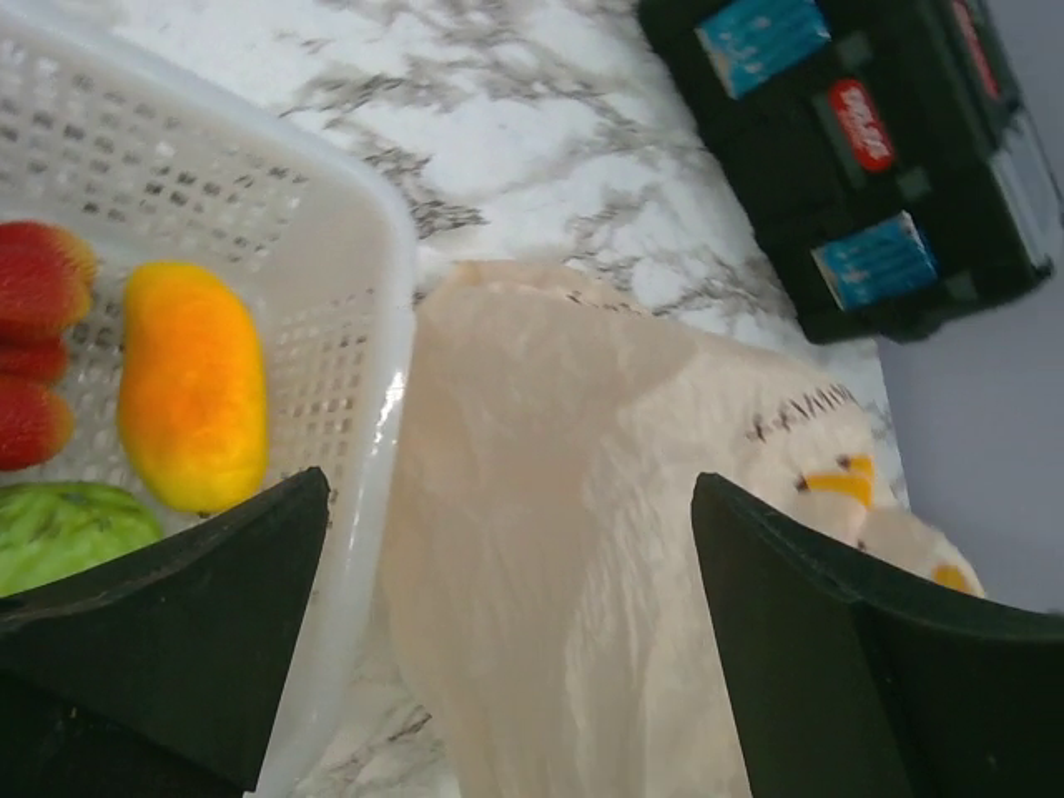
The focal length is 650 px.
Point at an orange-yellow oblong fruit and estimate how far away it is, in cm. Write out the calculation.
Location: (193, 414)
Opposite edges: (193, 265), (193, 511)
Size in pixels = 511 - 265 = 246 px
True size ~ 11.3 cm
Depth = focal length * true size / size in pixels = 650 * 11.3 / 246 = 29.9 cm
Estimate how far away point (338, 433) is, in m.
0.28
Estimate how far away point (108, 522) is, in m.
0.24
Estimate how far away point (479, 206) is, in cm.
45.7
